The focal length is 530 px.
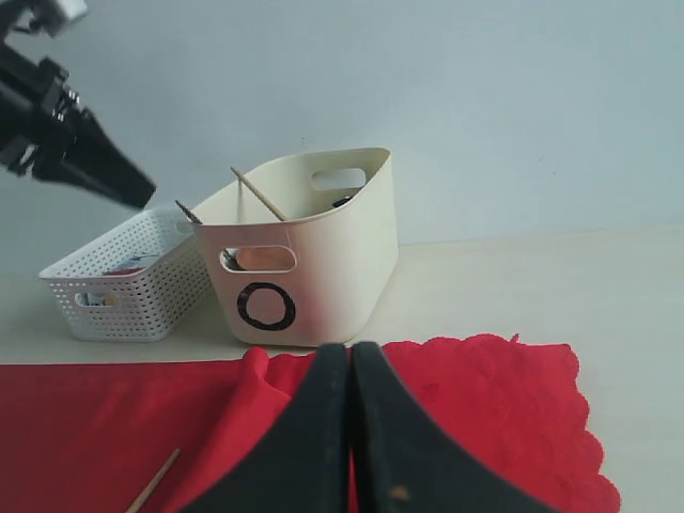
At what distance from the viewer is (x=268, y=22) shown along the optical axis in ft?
2.052

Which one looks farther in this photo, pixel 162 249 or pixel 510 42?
pixel 162 249

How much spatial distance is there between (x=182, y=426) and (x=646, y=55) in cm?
57.7

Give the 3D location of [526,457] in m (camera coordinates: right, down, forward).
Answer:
(0.118, 0.141, 0.338)

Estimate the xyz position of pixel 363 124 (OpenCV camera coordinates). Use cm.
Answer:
(2.9, -13.8, 65.2)

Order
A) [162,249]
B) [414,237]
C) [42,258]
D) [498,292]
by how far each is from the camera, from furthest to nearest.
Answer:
[42,258] → [162,249] → [414,237] → [498,292]

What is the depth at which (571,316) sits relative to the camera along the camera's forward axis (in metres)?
0.493

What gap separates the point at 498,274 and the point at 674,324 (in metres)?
0.174

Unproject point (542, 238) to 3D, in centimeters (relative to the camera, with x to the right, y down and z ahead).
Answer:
(24.8, 0.3, 64.9)

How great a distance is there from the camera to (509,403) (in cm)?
38.0

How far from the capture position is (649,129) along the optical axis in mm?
585

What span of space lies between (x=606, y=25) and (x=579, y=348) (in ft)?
1.106

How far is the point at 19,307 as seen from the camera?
0.748 meters

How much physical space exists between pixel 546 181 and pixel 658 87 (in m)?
0.147

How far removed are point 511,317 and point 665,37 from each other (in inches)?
12.97

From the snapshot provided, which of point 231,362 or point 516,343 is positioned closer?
point 516,343

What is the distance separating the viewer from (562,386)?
1.289ft

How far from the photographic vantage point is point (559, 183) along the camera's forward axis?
0.631 metres

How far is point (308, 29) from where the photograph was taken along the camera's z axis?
618 millimetres

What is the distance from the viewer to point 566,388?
39.0cm

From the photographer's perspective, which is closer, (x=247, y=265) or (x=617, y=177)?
(x=247, y=265)

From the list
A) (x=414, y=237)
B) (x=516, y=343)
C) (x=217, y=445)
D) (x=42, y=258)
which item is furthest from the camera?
(x=42, y=258)

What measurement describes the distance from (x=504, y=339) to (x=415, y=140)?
0.276m
